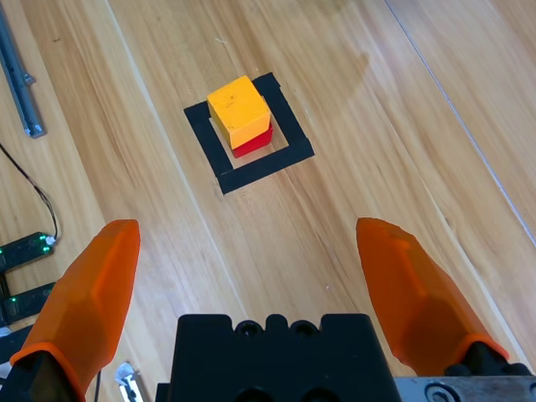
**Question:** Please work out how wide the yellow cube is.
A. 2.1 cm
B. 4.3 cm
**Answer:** B

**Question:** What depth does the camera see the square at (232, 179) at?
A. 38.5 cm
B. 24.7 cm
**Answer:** A

